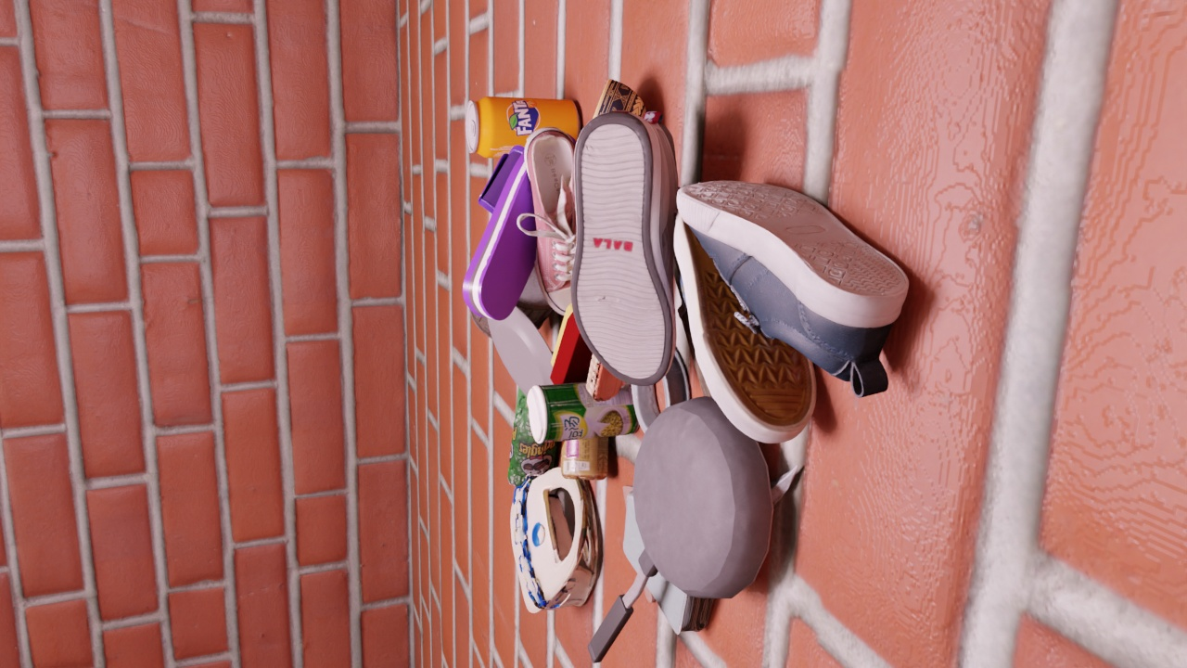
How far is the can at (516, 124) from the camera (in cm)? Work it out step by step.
Edge pixels: (465, 126), (582, 126)
Real span parallel to the image plane ≈ 15.6 cm
Span in the image = 582 - 465 = 117 px
Focal length ≈ 850 px
Distance = focal length · real span / span in the image = 850 · 15.6 / 117 = 113.3 cm
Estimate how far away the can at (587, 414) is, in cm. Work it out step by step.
Edge pixels: (528, 415), (633, 406)
Real span parallel to the image plane ≈ 12.3 cm
Span in the image = √((633 - 528)² + (415 - 406)²) = 105 px
Distance = focal length · real span / span in the image = 850 · 12.3 / 105 = 99.6 cm
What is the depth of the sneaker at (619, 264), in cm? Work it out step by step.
Edge pixels: (627, 114), (624, 382)
Real span parallel to the image plane ≈ 25.3 cm
Span in the image = √((627 - 624)² + (382 - 114)²) = 268 px
Distance = focal length · real span / span in the image = 850 · 25.3 / 268 = 80.2 cm
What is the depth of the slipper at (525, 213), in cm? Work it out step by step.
Edge pixels: (531, 134), (518, 307)
Real span parallel to the image plane ≈ 21.8 cm
Span in the image = √((531 - 518)² + (307 - 134)²) = 173 px
Distance = focal length · real span / span in the image = 850 · 21.8 / 173 = 107.1 cm
